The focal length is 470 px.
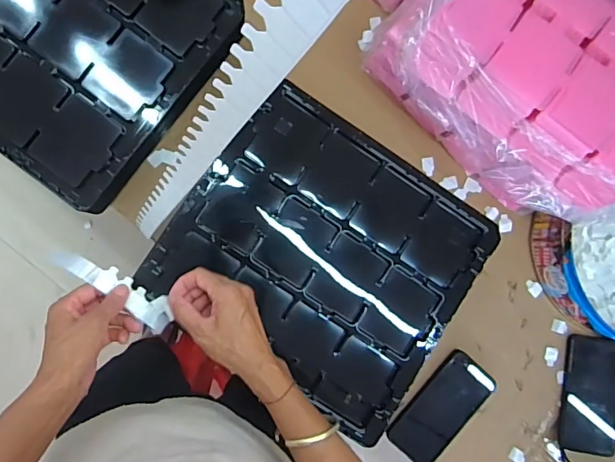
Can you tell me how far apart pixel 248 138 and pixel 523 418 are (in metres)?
0.572

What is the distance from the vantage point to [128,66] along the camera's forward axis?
1.895 ft

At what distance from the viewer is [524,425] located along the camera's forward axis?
0.735 meters

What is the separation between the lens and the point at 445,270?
64.5 centimetres

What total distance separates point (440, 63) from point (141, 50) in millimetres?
360

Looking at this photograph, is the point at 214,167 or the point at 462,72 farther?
the point at 214,167

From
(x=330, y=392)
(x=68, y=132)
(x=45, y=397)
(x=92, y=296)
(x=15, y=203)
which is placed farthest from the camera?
(x=15, y=203)

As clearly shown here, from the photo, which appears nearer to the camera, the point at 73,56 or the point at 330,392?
the point at 73,56

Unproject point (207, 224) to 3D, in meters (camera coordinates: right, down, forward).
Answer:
(-0.129, -0.008, 0.602)

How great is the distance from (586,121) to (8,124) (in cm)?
67.6

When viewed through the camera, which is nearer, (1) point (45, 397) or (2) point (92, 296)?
(1) point (45, 397)

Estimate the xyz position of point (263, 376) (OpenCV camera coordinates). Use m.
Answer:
(-0.046, 0.146, 0.479)

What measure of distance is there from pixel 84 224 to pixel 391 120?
98.4 cm

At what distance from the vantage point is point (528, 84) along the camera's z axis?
21.40 inches

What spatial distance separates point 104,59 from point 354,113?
1.170ft

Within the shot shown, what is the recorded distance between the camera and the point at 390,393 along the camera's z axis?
630 millimetres

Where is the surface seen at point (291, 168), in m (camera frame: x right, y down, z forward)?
(-0.022, -0.083, 0.625)

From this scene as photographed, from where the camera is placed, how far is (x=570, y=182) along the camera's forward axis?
1.927 feet

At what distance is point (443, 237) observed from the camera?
648 millimetres

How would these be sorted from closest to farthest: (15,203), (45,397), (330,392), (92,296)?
(45,397), (92,296), (330,392), (15,203)

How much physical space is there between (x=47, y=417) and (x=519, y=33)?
624mm

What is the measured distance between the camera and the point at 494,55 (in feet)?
1.753

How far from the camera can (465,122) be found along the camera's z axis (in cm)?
56.7
